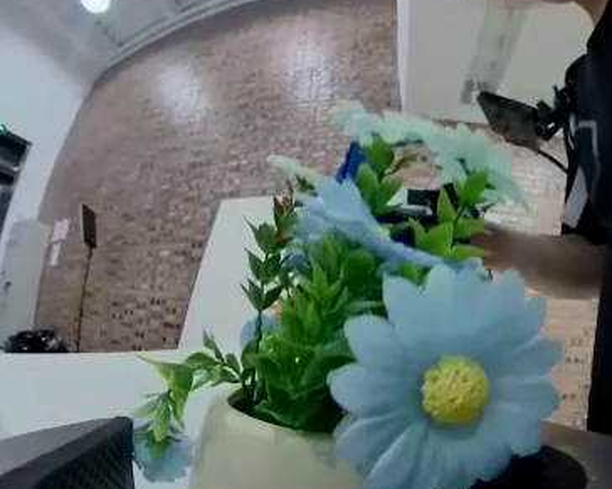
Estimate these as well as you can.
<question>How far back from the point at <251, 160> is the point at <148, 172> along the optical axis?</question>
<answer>About 1.1 ft.</answer>
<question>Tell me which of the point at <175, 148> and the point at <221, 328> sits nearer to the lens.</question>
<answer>The point at <221, 328>, by the look of it.</answer>
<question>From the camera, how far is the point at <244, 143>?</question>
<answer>Looks like 7.2 ft.</answer>
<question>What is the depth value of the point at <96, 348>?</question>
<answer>Somewhere near 6.4 ft.</answer>
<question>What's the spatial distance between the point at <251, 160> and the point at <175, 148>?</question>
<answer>Somewhere around 3.2 ft.</answer>
